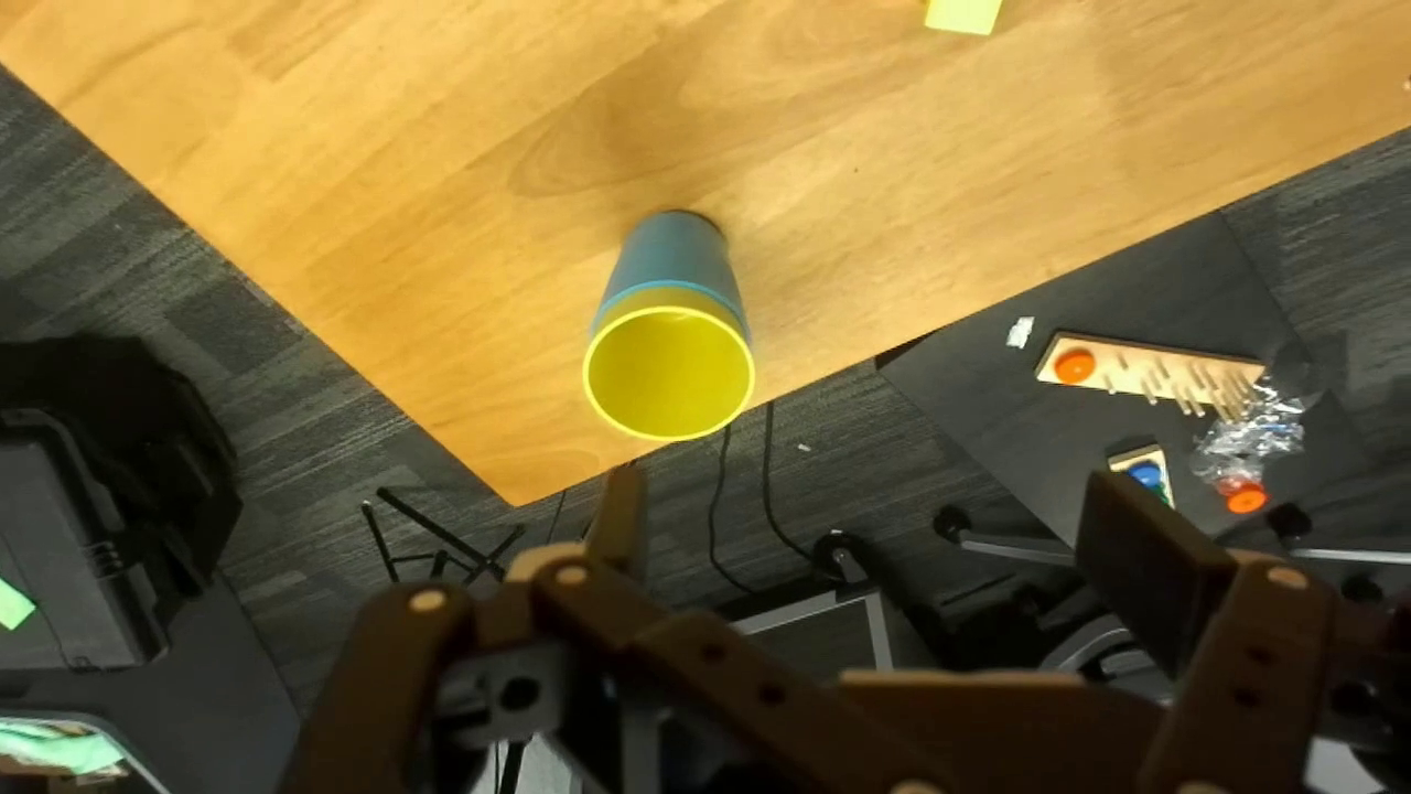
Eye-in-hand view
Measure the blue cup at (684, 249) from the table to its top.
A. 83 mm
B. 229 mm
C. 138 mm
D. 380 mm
A.

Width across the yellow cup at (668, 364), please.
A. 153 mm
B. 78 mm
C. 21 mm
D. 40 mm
B.

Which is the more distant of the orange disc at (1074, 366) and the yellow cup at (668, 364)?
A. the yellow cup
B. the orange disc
B.

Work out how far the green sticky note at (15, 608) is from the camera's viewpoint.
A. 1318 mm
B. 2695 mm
A.

